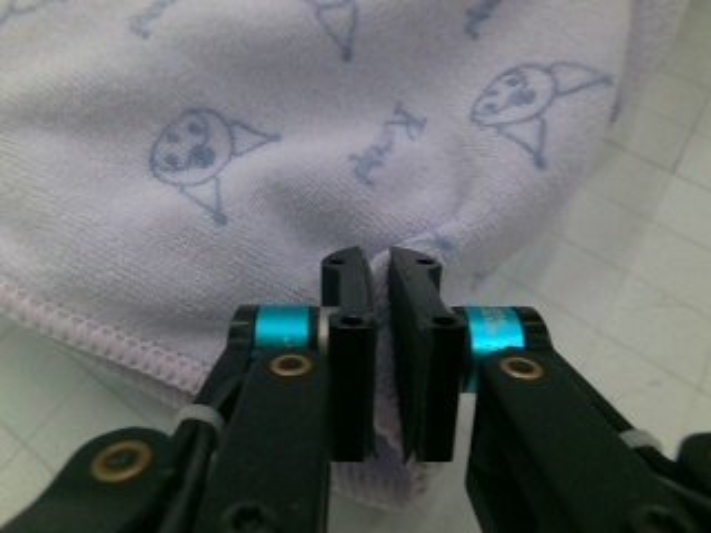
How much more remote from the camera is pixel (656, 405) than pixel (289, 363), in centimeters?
about 4.4 cm

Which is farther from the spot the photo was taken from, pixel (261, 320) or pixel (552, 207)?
pixel (552, 207)

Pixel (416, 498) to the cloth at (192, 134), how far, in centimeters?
about 8.9 cm

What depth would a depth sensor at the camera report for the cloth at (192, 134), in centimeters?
about 10.7 cm

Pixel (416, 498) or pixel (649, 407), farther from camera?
pixel (649, 407)

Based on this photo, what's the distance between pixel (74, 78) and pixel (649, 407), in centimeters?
about 15.1 cm

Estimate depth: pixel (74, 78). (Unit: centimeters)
about 10.3 cm

